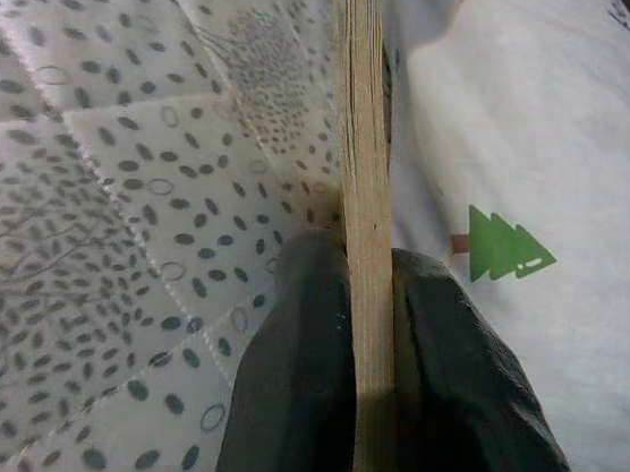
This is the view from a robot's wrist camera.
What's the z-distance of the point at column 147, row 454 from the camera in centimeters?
14.7 cm
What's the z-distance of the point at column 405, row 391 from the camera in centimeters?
6.9 cm
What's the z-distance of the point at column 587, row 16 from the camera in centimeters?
30.0 cm
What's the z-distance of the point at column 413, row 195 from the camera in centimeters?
29.9 cm
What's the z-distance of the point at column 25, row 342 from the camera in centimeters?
13.6 cm
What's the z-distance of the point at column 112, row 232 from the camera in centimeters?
16.4 cm
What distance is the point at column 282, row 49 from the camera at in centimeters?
27.7 cm
